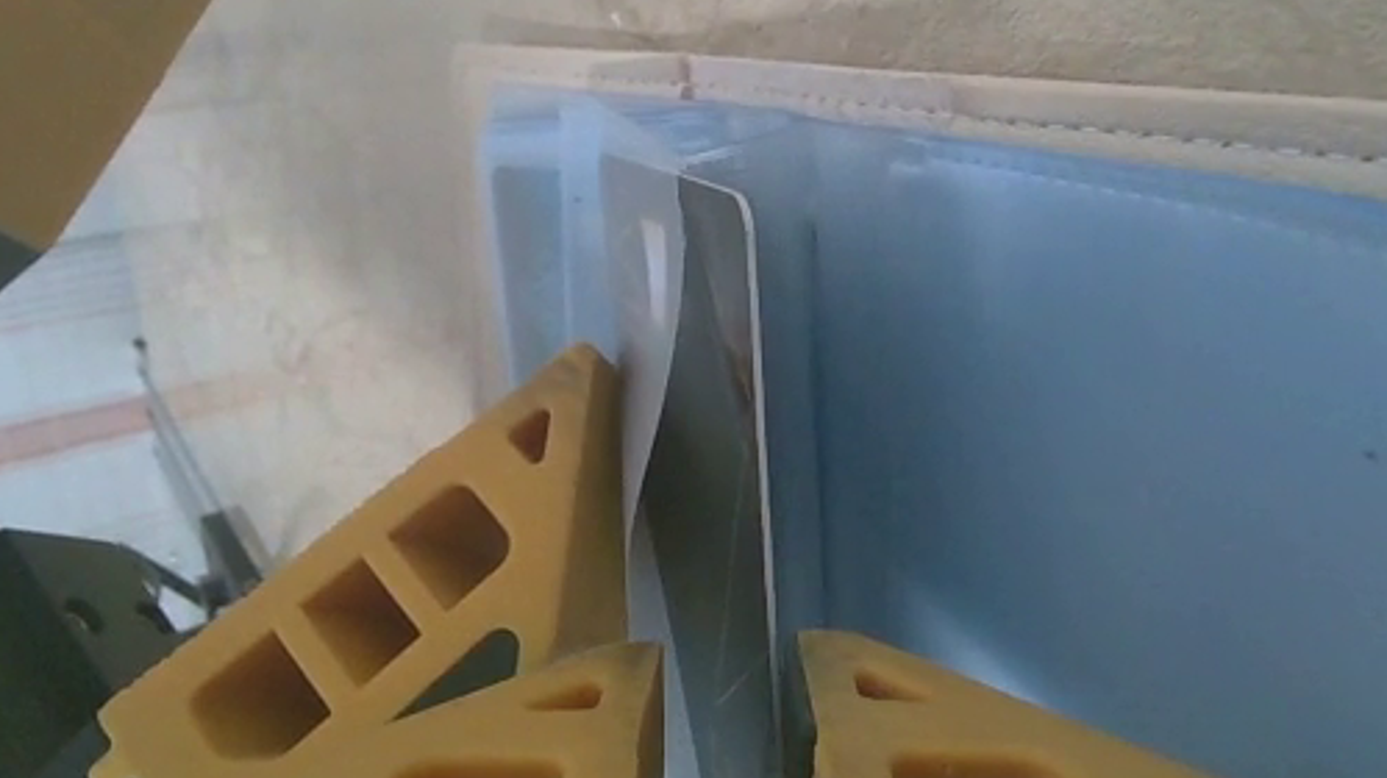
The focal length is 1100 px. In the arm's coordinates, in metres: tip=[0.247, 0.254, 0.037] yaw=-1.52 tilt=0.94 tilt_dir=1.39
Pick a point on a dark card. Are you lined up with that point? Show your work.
Dark card: pixel (726, 437)
Going straight down, the gripper lands at: (937, 591)
Gap right in the image: about -0.018 m
Gap up in the image: about 0.013 m
Image right, in the arm's axes = (cos(yaw), sin(yaw)) = (cos(-1.52), sin(-1.52)) = (0.051, -0.999)
Image up, in the arm's axes = (-sin(yaw), cos(yaw)) = (0.999, 0.051)
Move = gap right * image right + gap up * image up = -0.018 * (0.051, -0.999) + 0.013 * (0.999, 0.051) = (0.012, 0.019) m
New position = tip + move = (0.247, 0.254) + (0.012, 0.019) = (0.259, 0.273) m
Distance to move = sqrt(0.012^2 + 0.019^2) = 0.022 m
Lined up (within 0.02 m)? 0.022 >= 0.02, so no
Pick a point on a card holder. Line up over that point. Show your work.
Card holder: pixel (1149, 437)
Going straight down, the gripper lands at: (937, 591)
Gap right in the image: about 0.022 m
Gap up in the image: about 0.025 m
Image right, in the arm's axes = (cos(yaw), sin(yaw)) = (cos(-1.52), sin(-1.52)) = (0.051, -0.999)
Image up, in the arm's axes = (-sin(yaw), cos(yaw)) = (0.999, 0.051)
Move = gap right * image right + gap up * image up = 0.022 * (0.051, -0.999) + 0.025 * (0.999, 0.051) = (0.026, -0.021) m
New position = tip + move = (0.247, 0.254) + (0.026, -0.021) = (0.273, 0.233) m
Distance to move = sqrt(0.026^2 + (-0.021)^2) = 0.033 m
Already lined up (within 0.02 m)? 0.033 >= 0.02, so no
